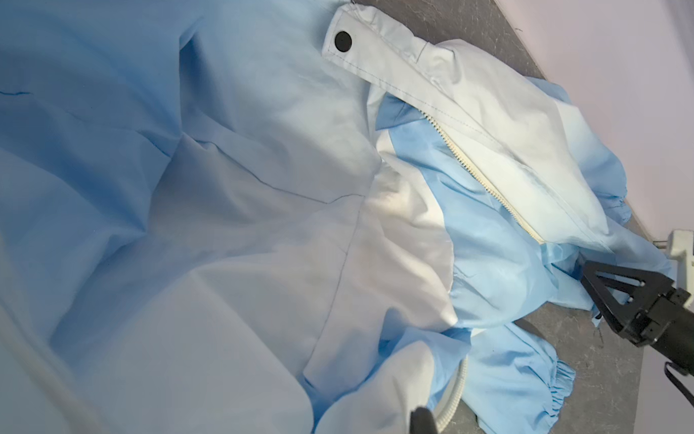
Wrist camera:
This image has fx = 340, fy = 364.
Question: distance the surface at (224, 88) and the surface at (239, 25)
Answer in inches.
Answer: 1.9

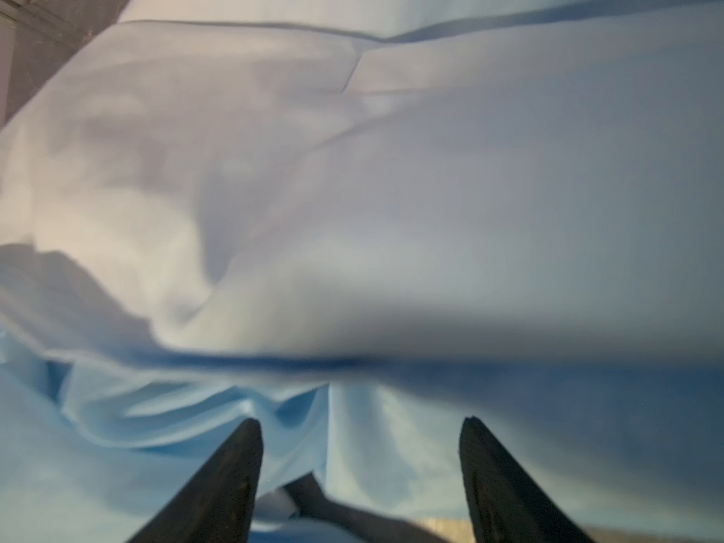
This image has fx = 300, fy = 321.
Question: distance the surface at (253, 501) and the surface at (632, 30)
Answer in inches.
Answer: 8.6

